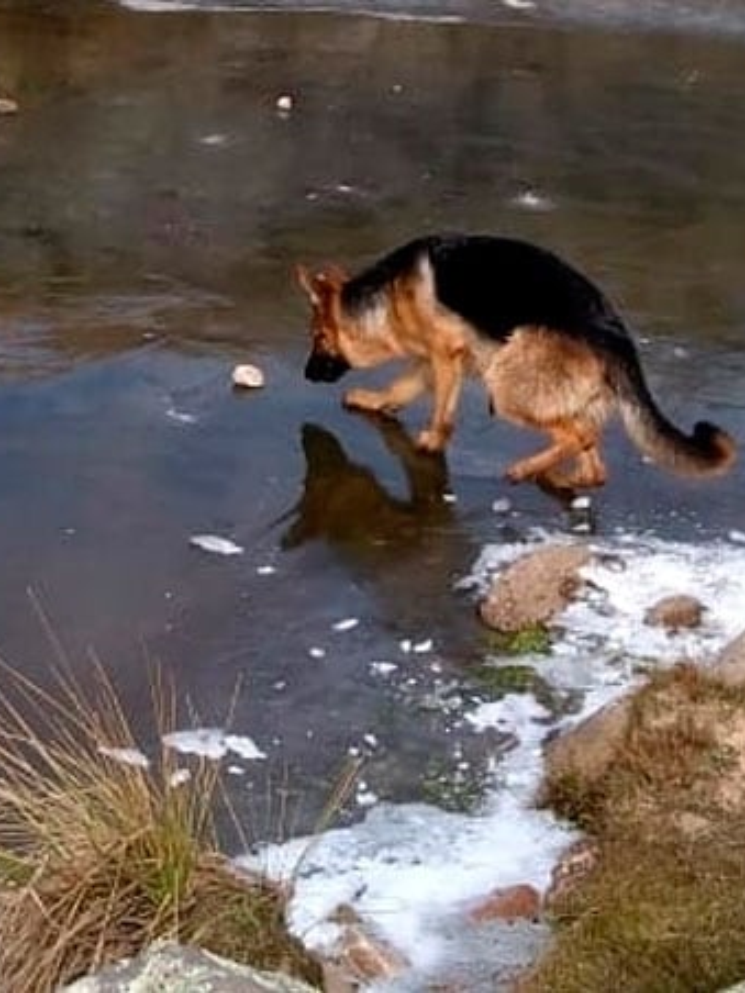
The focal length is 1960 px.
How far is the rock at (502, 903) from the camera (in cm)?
431.2
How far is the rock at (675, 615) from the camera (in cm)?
583.6
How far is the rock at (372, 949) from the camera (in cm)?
406.2
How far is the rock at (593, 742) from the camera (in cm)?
491.4
